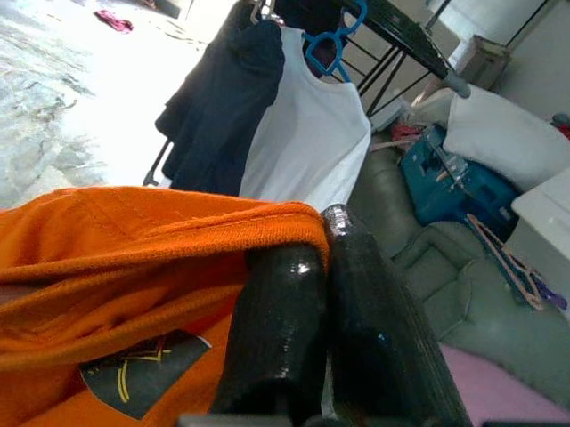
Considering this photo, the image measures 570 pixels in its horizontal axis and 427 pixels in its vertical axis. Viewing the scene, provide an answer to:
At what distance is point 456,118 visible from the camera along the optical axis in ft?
3.952

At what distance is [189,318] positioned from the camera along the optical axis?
0.100 metres

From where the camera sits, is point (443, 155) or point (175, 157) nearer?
point (175, 157)

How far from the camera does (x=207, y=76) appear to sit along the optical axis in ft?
2.367

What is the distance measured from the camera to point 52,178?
1.046m

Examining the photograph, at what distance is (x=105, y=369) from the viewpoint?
0.343ft

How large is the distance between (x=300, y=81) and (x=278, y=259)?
67.6cm

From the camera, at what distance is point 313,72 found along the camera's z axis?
2.272 feet

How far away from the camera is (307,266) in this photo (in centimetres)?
6.6

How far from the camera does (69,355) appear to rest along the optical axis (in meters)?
0.104

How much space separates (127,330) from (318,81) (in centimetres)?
63.7

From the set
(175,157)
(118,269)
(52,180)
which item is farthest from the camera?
(52,180)

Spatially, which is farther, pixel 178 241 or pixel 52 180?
pixel 52 180

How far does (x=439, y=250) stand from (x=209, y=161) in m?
0.727

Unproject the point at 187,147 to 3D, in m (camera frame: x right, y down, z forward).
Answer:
(-0.215, -0.139, 0.797)

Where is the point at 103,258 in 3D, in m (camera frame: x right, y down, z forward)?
(-0.046, 0.012, 0.091)

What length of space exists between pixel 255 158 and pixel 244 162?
5.2cm

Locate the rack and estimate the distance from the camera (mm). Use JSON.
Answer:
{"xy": [401, 35], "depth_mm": 695}
